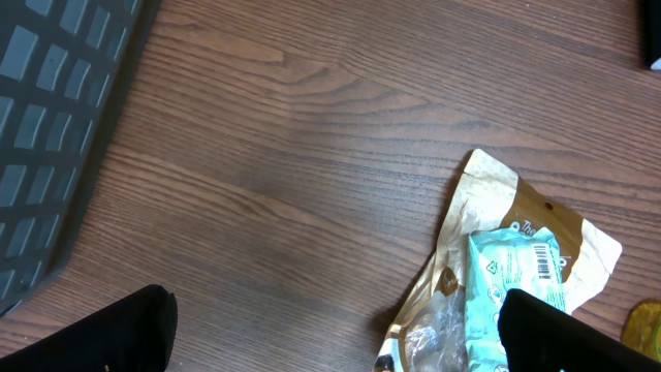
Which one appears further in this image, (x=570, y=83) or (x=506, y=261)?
(x=570, y=83)

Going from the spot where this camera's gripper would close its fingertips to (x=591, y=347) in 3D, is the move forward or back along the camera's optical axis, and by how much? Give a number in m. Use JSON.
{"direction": "back", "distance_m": 0.032}

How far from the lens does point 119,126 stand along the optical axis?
0.950 feet

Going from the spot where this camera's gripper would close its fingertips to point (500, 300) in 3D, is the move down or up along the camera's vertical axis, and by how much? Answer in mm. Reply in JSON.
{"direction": "down", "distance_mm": 45}

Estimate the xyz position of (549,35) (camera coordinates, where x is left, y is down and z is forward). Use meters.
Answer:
(-0.189, -0.132, 0.288)

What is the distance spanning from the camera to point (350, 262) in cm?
28.8

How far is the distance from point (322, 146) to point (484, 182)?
5.35 inches

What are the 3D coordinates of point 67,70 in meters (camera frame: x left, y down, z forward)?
(0.162, -0.071, 0.203)

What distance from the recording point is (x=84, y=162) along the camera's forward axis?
25.2 centimetres

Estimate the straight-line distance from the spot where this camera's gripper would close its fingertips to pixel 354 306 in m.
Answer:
0.205

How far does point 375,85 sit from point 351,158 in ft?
0.219

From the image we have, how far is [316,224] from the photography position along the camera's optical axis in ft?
0.947

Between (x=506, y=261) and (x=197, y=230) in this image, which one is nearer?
(x=506, y=261)

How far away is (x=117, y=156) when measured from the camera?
29.0cm

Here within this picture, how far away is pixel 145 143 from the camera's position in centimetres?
29.1

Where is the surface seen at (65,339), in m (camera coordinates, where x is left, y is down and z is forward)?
(0.051, 0.029, 0.063)

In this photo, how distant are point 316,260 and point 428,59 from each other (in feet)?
0.652

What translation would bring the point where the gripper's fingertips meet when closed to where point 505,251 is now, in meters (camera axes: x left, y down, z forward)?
(-0.125, 0.012, 0.143)

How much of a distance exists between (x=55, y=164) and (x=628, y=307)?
0.459 m

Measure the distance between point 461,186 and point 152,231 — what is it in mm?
263

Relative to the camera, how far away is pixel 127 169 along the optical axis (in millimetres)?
291

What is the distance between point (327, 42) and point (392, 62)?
59 millimetres

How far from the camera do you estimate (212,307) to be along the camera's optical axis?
28.9 cm

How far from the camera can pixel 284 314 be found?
28.8cm
